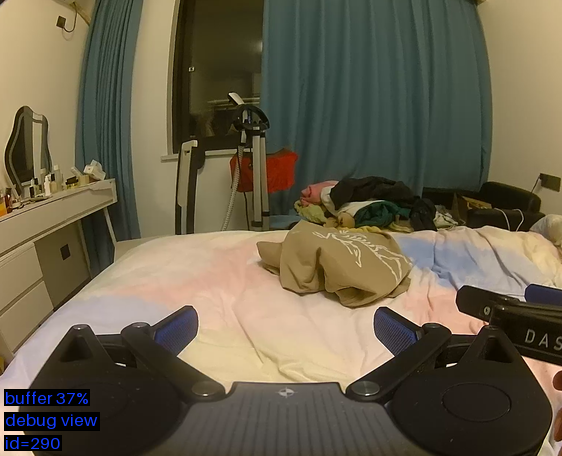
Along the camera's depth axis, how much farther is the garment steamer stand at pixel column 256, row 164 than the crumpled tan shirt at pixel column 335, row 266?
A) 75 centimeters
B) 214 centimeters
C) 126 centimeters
A

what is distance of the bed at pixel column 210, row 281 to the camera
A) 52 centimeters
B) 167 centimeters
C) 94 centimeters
A

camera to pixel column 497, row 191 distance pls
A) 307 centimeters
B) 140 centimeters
B

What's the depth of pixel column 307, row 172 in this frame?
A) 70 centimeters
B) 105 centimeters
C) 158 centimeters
C

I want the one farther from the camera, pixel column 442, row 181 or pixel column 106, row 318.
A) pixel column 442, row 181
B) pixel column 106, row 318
A

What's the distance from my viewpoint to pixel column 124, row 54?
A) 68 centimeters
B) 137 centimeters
B

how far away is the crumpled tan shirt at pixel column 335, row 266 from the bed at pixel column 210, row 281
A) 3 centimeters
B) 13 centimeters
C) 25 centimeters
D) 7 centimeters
C

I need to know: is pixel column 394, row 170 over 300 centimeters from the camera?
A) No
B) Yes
A

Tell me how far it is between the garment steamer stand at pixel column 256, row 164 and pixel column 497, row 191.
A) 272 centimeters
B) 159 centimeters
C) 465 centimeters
B

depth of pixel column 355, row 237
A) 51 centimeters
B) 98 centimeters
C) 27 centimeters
A

